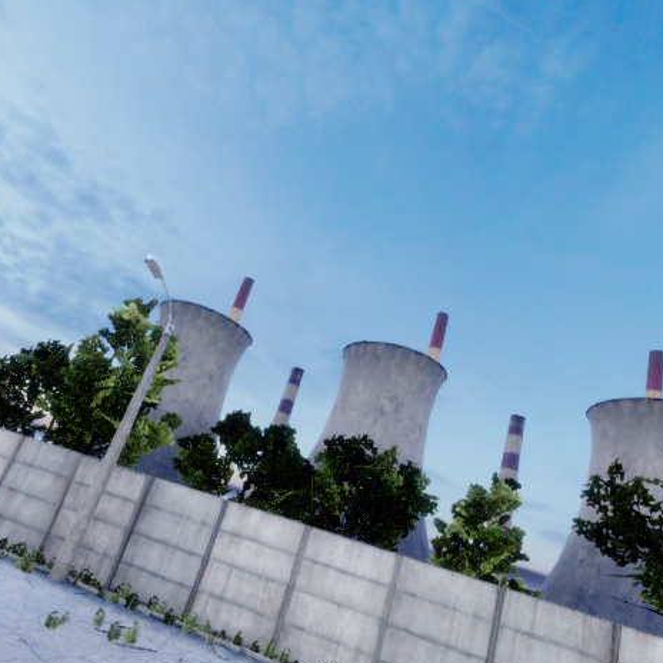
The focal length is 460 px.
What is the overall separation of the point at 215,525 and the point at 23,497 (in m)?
7.42

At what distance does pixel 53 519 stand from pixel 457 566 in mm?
14899

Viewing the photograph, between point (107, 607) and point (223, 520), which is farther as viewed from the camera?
point (223, 520)

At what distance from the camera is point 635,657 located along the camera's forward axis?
11092 millimetres

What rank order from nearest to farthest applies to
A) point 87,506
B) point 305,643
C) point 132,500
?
1. point 305,643
2. point 87,506
3. point 132,500

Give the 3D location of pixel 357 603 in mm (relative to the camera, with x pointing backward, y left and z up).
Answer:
(-12608, -764, -8044)

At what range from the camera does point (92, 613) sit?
1126 centimetres

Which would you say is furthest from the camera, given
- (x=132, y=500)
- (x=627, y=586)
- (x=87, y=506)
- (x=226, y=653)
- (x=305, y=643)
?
(x=627, y=586)

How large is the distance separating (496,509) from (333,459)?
684 centimetres

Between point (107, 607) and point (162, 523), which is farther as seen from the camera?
point (162, 523)

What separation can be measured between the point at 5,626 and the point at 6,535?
788 centimetres

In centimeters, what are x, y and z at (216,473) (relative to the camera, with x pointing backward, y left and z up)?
(-2015, 525, -664)

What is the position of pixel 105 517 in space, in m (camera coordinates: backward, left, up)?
(-14.82, 7.69, -6.44)

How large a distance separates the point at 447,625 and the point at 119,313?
59.8 ft

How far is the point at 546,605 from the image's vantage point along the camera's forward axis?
11.8 m

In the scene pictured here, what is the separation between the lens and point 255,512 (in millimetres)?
14278

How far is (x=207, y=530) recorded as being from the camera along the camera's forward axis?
46.7ft

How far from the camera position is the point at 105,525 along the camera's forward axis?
1472 centimetres

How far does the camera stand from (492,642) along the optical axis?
11576 mm

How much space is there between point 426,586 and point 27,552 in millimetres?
12927

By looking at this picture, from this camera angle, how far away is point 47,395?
693 inches

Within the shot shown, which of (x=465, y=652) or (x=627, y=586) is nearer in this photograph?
(x=465, y=652)

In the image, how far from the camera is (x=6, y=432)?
1710cm
